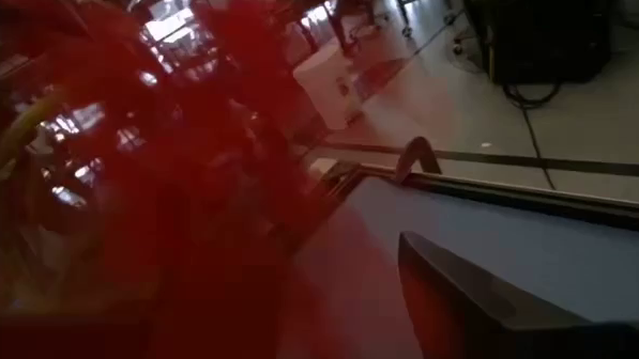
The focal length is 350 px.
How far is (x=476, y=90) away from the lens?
2420 mm

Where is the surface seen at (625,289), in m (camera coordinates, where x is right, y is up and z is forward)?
(0.269, -0.097, 0.308)

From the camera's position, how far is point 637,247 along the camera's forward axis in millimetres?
330

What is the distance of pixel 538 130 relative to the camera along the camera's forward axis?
1.80 metres

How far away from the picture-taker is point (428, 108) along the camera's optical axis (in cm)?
255.0

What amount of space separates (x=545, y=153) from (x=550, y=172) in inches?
5.70

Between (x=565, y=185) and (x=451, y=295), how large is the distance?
1699 mm

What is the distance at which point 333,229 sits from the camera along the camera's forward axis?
1.880 feet

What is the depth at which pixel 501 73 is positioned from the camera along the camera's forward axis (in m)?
2.27

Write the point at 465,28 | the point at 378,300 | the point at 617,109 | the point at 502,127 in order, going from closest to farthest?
1. the point at 378,300
2. the point at 617,109
3. the point at 502,127
4. the point at 465,28

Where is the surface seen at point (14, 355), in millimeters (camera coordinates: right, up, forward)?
(-32, -18, 35)

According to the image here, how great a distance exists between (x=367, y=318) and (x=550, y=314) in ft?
1.24

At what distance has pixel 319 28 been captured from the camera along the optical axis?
14.239ft

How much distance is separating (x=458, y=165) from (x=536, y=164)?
373 mm

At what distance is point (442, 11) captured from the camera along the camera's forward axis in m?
3.95

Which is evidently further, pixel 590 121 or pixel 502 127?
pixel 502 127

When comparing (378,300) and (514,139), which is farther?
(514,139)

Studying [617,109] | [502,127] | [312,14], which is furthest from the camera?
[312,14]

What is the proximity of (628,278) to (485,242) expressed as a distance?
0.427ft

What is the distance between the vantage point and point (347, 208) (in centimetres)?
59.7

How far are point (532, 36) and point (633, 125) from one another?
0.79m

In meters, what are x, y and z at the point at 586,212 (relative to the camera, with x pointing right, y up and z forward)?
(0.283, -0.035, 0.371)

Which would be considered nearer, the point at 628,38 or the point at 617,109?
the point at 617,109
